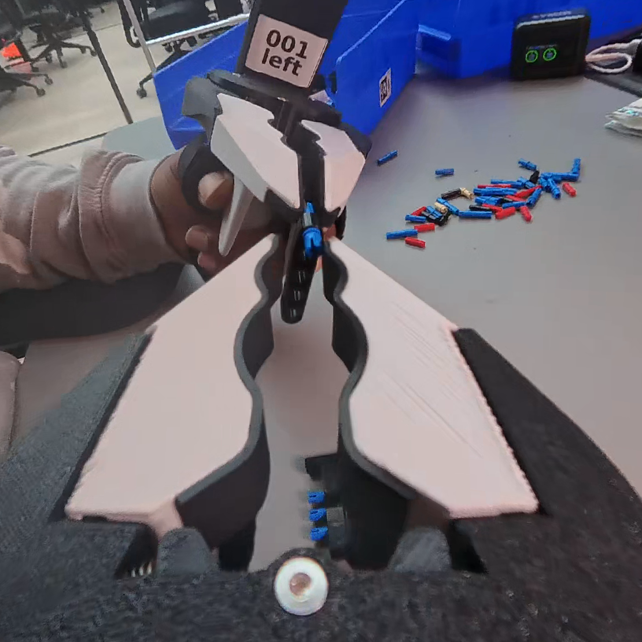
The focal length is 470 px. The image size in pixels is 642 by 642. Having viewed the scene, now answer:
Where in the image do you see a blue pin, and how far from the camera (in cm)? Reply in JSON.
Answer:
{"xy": [310, 237], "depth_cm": 13.7}

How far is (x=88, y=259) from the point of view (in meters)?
0.333

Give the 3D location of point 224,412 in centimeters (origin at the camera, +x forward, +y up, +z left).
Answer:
(7.8, -1.5, 1.6)

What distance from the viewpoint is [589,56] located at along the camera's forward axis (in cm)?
50.7

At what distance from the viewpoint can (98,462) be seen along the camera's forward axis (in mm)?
70

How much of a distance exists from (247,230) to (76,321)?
0.176m

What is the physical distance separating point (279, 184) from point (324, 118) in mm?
104

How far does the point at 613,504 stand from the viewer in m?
0.068

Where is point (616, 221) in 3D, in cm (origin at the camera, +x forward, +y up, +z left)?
(32.5, 7.1, -20.4)

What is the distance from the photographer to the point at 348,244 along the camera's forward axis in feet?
1.195

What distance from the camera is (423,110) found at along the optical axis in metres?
0.519

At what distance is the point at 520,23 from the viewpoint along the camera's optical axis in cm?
48.9

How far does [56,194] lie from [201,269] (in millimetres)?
137

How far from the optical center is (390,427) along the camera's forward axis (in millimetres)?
77

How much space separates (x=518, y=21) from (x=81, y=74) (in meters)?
4.865
